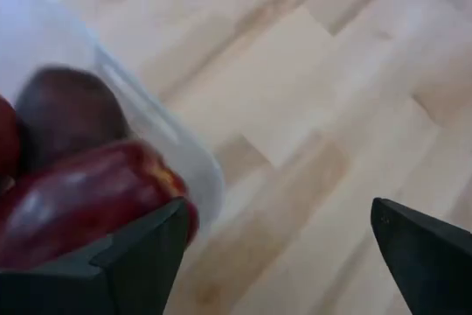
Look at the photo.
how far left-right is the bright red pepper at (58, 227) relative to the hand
left: 3 inches

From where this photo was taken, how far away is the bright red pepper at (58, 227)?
roughly 4 inches

